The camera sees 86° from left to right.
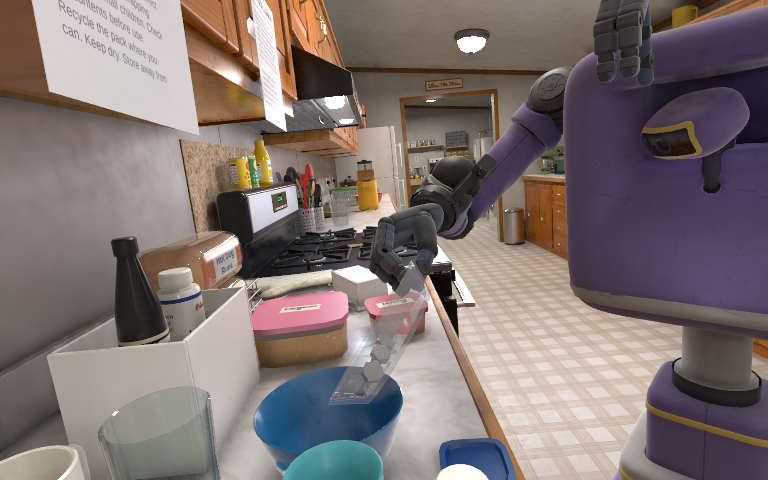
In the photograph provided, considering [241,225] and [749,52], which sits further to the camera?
[241,225]

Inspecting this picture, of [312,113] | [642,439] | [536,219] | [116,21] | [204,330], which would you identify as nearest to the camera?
[116,21]

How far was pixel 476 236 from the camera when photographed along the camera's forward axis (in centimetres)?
641.3

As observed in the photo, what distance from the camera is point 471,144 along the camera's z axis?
874.9cm

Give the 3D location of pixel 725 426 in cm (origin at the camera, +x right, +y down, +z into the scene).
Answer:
(56.6, 30.9, 67.9)

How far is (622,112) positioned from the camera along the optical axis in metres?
0.627

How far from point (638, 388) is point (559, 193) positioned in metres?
2.854

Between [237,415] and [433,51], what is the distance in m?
4.732

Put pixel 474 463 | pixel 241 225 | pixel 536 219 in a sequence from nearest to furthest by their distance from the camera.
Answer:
pixel 474 463 → pixel 241 225 → pixel 536 219

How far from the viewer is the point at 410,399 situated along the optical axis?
1.771 feet

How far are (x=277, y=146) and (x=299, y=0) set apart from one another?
991 mm

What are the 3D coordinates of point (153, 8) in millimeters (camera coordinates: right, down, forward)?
(-206, -207, 365)

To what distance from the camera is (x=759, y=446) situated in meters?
0.654

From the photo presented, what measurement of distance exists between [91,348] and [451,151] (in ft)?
28.627

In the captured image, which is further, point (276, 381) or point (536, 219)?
point (536, 219)

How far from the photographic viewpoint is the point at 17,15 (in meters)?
0.345

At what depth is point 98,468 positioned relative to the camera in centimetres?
43.5

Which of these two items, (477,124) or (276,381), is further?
(477,124)

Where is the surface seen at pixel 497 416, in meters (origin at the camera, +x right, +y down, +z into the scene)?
(0.539, 0.838, 1.943)

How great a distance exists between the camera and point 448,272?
125.1 cm

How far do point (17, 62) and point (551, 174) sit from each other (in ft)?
17.896

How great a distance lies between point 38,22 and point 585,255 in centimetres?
72.8

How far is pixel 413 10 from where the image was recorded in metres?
3.390
